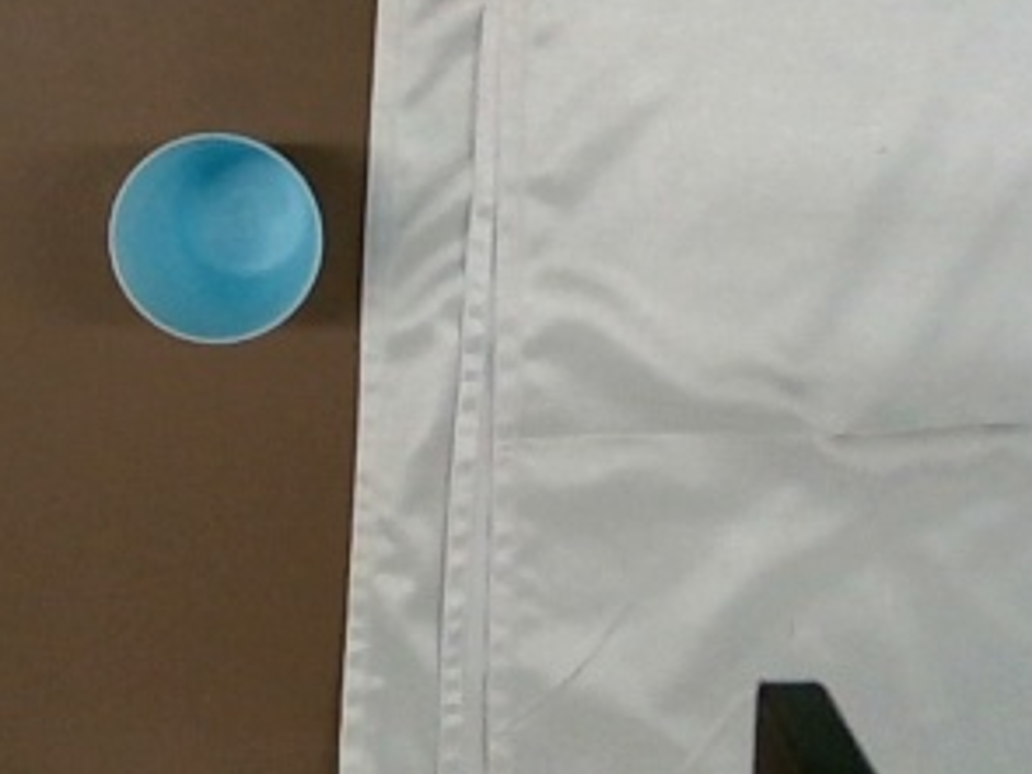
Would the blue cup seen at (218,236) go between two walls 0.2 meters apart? Yes
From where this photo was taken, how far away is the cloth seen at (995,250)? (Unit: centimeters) 57.5 centimeters
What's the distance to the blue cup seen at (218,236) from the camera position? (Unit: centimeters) 57.0 centimeters
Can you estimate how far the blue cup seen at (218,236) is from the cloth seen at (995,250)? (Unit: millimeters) 329 millimeters
